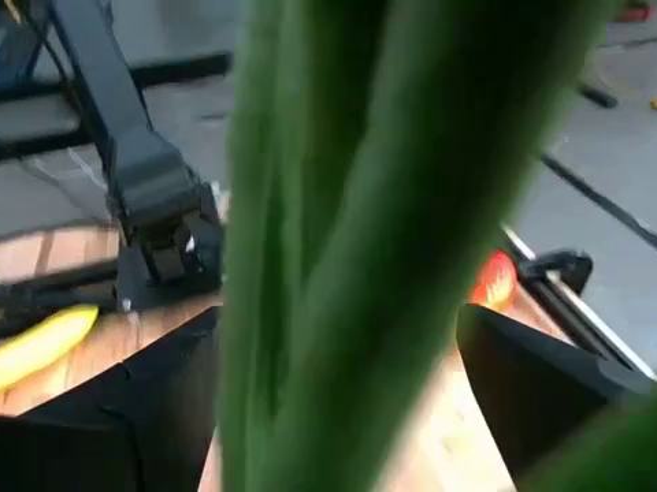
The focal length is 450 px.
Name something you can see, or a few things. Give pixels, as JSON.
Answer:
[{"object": "beans", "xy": [382, 205]}]

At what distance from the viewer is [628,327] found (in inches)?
59.53

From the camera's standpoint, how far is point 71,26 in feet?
1.149

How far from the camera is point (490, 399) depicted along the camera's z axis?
0.092m

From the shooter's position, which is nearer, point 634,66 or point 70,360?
point 70,360

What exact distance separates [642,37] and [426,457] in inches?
170.44

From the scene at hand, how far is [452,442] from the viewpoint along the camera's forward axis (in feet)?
1.203

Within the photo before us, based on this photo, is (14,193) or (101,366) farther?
(14,193)

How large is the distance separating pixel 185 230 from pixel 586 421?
0.441m

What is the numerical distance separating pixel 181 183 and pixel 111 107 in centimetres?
8.8

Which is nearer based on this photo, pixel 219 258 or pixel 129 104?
pixel 129 104

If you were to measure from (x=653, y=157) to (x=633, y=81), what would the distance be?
98.5cm

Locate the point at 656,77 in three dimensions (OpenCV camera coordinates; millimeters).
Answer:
(2155, -1116, 2994)

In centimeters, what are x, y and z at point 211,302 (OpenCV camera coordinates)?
(-12.9, 6.2, 48.1)

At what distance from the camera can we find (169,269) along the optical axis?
18.44 inches

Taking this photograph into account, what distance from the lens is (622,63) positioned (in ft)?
10.459

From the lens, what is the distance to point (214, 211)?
0.536 m

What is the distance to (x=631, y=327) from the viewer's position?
4.961 ft
